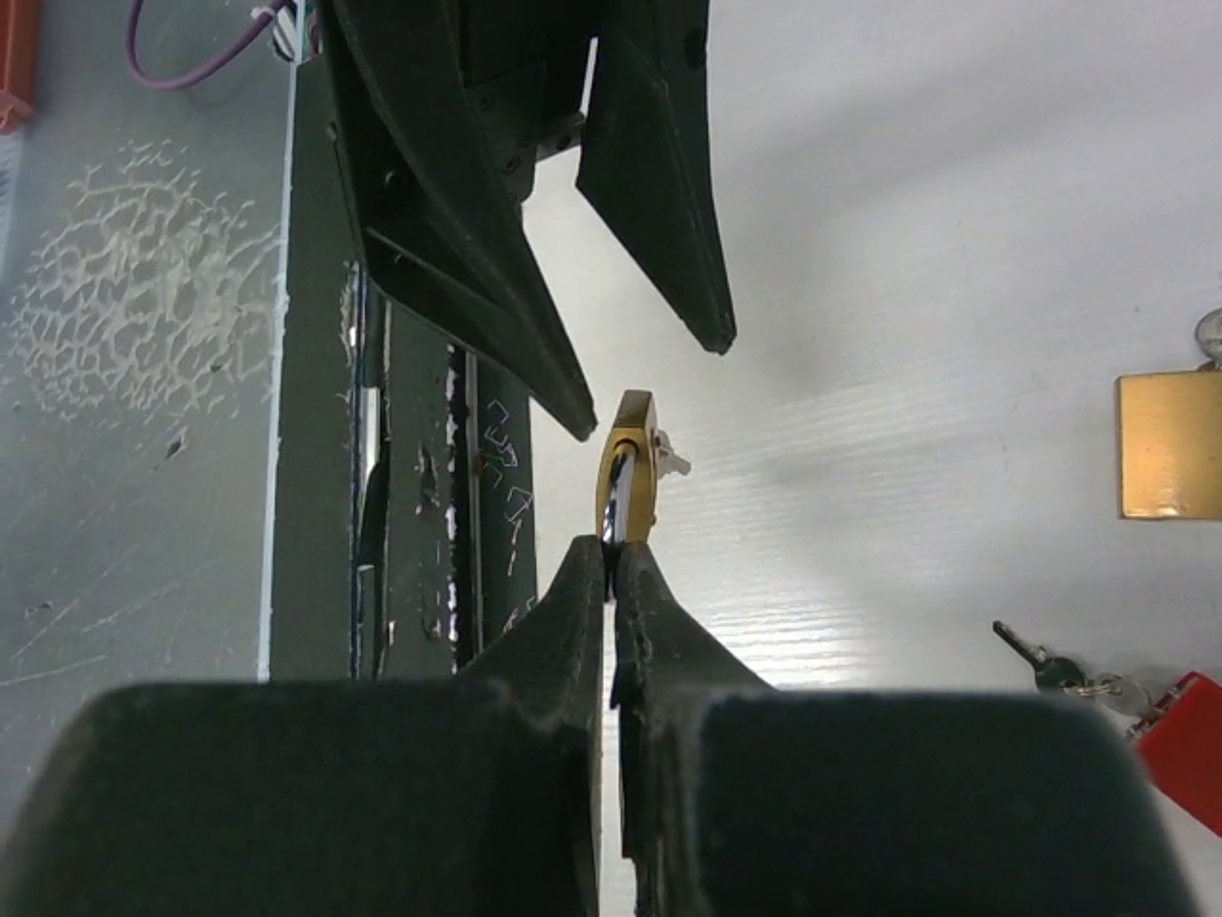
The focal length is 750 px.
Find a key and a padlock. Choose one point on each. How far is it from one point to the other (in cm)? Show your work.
Key: pixel (1058, 673), depth ≈ 23.4 cm
Padlock: pixel (1169, 411), depth ≈ 22.3 cm
Gap across the image ≈ 8.6 cm
Depth gap = 23.4 − 22.3 = 1.1 cm
Distance = √(gap across the image² + depth gap²) = √(8.6² + 1.1²) = 8.7 cm
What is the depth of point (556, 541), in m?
0.328
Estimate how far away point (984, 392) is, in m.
0.263
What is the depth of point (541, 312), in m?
0.183
